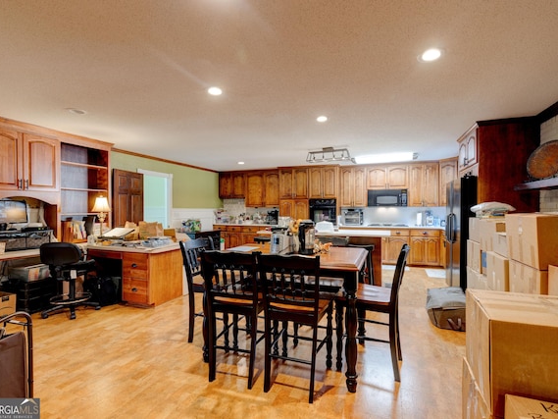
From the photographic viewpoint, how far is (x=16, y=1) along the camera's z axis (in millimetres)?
1455

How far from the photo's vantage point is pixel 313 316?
74.0 inches

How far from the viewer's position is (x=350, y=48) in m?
1.78

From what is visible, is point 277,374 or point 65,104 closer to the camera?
point 277,374

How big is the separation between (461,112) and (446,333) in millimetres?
2313

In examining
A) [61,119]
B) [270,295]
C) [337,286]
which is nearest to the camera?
[270,295]

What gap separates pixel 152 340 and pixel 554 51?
390 cm

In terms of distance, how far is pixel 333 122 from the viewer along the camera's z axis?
3388 mm

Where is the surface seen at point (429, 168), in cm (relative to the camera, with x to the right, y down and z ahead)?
(322, -88, 597)

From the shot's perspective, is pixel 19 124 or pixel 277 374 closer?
pixel 277 374

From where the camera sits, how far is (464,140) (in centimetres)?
393

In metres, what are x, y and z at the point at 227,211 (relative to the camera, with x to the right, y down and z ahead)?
(-1.46, 0.06, 8.17)

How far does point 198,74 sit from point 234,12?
81 cm

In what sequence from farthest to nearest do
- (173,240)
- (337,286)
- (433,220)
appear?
1. (433,220)
2. (173,240)
3. (337,286)

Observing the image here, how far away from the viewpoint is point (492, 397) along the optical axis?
2.54ft

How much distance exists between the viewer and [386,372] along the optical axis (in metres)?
2.17

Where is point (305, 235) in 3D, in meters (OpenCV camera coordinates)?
(0.24, 0.24, 2.53)

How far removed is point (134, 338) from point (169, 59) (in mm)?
2512

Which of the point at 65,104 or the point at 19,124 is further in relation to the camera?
the point at 19,124

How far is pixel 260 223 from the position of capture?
7458 mm

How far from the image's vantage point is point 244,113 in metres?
3.09

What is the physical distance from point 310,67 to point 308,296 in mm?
1623

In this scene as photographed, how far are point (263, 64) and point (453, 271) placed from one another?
3.80 meters
